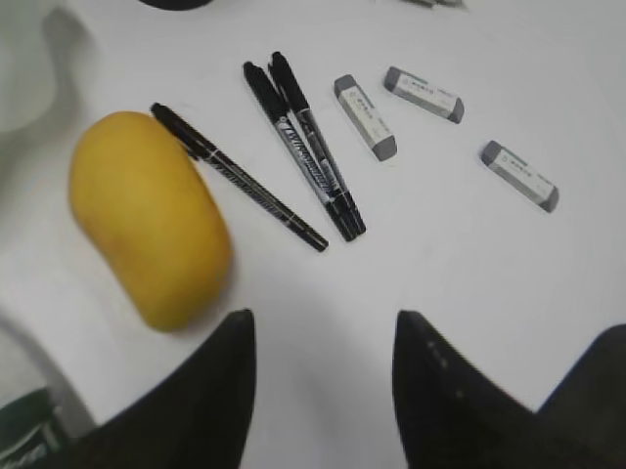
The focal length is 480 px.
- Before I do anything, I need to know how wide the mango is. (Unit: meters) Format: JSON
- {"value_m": 0.062}
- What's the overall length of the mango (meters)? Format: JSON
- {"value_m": 0.110}
